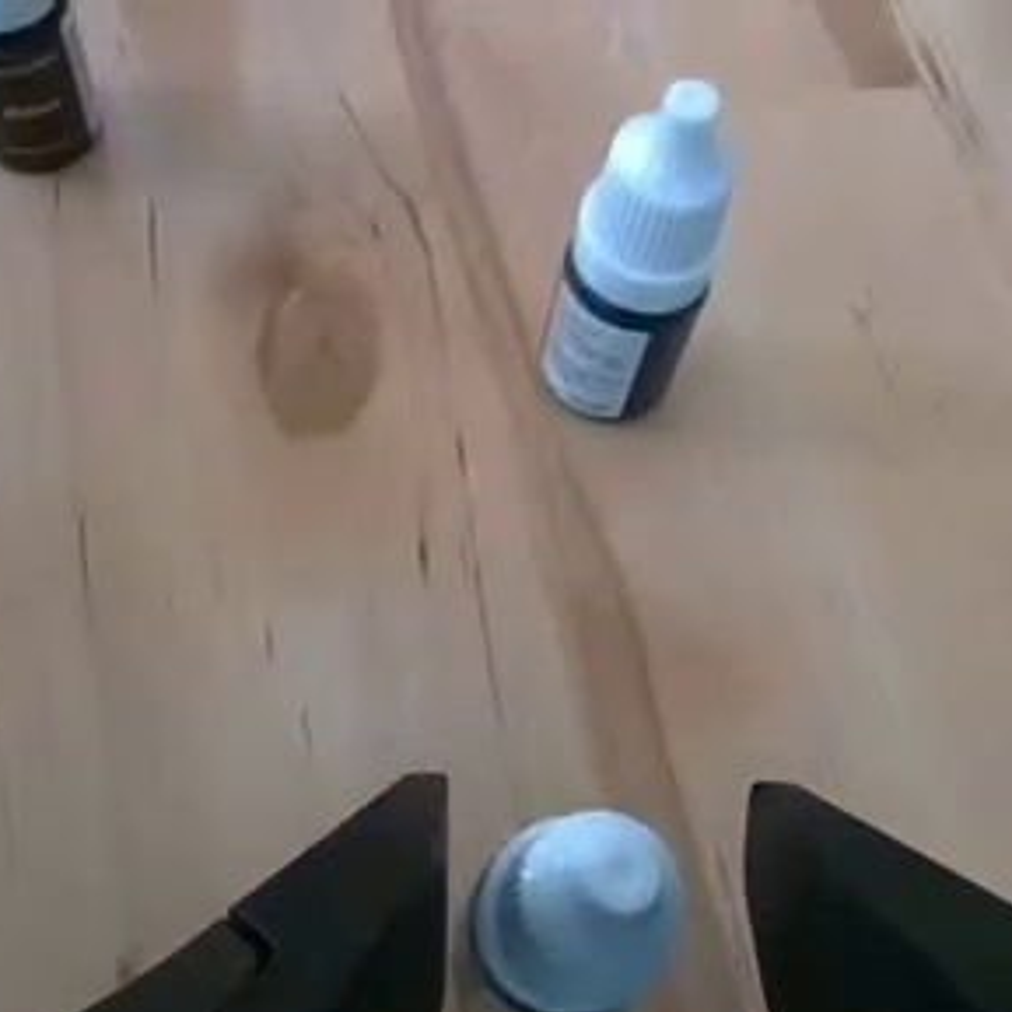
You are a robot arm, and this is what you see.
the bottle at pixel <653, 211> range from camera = 12 cm
